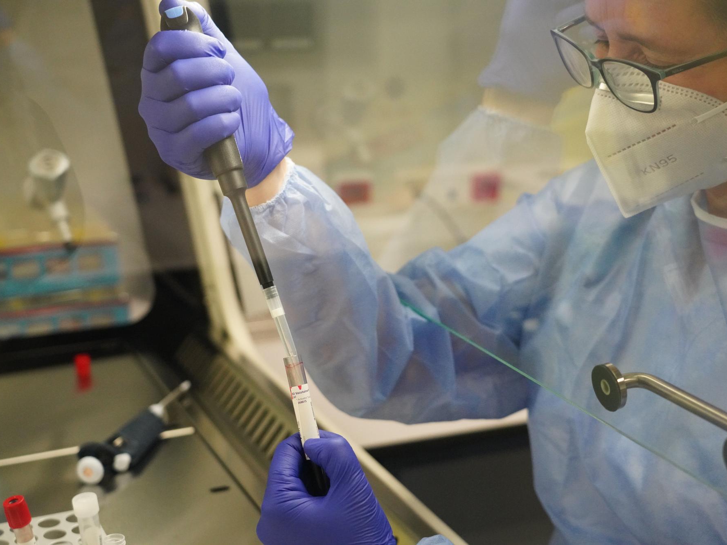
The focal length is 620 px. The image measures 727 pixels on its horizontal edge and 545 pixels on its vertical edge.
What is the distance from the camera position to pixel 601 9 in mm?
630

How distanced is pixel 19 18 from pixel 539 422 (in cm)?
122

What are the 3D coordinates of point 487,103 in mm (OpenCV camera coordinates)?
(188, -257, 950)

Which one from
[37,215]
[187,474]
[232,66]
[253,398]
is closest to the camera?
[232,66]

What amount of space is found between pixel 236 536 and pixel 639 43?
0.73m

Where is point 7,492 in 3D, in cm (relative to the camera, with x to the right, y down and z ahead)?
(-50, 31, 87)

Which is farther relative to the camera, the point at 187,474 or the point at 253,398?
the point at 253,398

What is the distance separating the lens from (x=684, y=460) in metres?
0.50

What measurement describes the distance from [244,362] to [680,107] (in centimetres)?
90

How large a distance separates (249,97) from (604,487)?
631 millimetres

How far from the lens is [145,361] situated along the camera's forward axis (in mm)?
1334

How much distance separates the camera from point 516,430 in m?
1.21

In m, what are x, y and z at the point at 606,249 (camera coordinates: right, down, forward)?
(0.31, -0.03, 0.79)

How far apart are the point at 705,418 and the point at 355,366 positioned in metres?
0.48

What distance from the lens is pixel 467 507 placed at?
98cm

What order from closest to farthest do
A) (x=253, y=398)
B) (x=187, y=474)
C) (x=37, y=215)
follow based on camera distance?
(x=187, y=474)
(x=253, y=398)
(x=37, y=215)

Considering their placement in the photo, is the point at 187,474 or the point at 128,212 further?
the point at 128,212

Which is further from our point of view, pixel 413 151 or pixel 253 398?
pixel 413 151

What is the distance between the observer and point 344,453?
24.3 inches

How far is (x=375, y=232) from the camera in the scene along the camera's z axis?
1033mm

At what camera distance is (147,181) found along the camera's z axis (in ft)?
4.57

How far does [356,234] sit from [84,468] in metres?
0.52

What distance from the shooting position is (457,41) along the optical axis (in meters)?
1.36
